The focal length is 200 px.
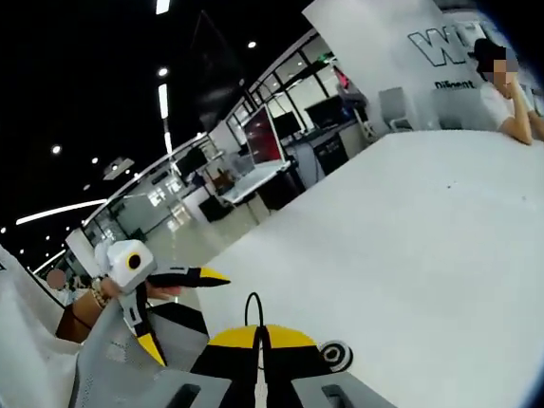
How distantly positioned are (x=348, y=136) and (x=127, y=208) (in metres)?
5.484

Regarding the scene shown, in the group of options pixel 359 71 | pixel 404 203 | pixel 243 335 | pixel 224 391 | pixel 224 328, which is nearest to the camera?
pixel 224 391

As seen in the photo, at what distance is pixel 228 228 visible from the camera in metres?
2.981

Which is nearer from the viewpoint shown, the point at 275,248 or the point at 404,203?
the point at 404,203

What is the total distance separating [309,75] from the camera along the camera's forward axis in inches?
120.75

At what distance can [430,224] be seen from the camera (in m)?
0.284

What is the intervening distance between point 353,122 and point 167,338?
2.539m

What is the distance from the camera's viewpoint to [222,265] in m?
0.524

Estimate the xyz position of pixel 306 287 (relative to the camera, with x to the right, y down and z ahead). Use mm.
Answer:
(59, 139, 316)

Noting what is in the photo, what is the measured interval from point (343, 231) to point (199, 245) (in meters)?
2.891

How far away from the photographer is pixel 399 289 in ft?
0.716

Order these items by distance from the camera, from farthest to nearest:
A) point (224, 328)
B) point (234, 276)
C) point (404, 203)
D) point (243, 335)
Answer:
point (234, 276), point (404, 203), point (224, 328), point (243, 335)

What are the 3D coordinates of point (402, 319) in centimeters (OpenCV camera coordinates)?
(16.4, 13.5, 17.8)

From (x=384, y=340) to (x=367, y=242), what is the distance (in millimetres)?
197

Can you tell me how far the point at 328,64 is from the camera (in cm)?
266.7

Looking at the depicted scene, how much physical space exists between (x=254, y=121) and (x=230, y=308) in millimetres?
711

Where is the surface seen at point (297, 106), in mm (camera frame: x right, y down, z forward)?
(536, -2003, 3756)

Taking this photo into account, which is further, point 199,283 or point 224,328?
point 224,328

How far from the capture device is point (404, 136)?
31.56 inches

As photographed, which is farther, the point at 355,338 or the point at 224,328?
the point at 224,328

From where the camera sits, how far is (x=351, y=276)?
11.34 inches

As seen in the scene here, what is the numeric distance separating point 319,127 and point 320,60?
1.498 meters

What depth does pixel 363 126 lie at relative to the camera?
2.134m
